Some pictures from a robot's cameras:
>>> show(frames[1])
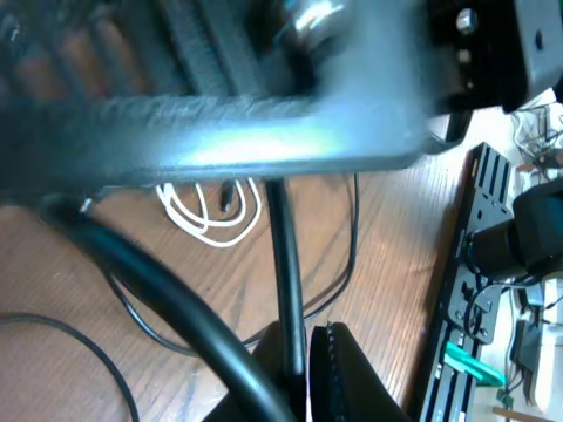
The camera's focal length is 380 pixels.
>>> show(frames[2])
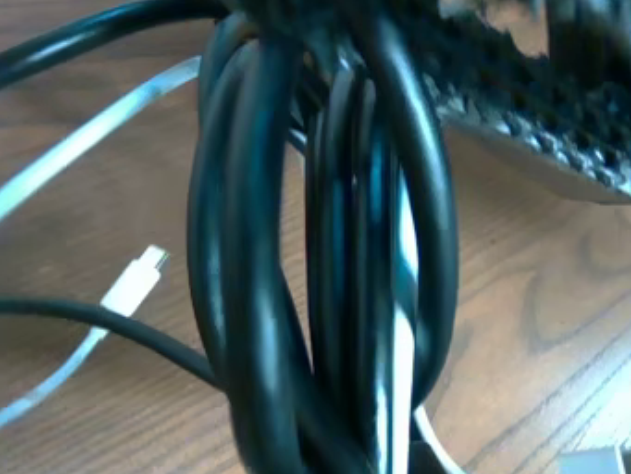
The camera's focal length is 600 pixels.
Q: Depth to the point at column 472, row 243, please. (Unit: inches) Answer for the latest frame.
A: 14.9 in
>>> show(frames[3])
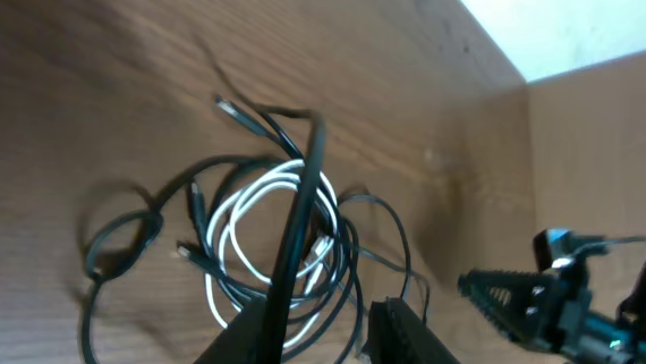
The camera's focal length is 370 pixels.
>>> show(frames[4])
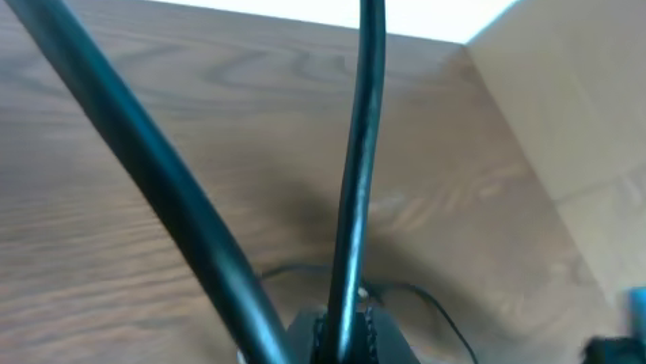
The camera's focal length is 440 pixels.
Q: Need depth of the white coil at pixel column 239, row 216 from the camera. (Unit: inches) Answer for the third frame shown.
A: 10.7 in
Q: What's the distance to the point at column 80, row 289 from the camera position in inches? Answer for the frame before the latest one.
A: 7.7 in
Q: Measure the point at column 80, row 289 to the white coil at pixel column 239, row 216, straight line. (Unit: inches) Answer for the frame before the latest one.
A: 4.2 in
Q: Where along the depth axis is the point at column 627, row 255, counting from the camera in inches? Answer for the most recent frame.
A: 32.1 in
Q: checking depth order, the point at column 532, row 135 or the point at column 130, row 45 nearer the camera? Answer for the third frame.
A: the point at column 130, row 45
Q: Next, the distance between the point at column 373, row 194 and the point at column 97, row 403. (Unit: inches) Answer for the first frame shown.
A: 13.3 in
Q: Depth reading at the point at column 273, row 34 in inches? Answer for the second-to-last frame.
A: 12.4 in
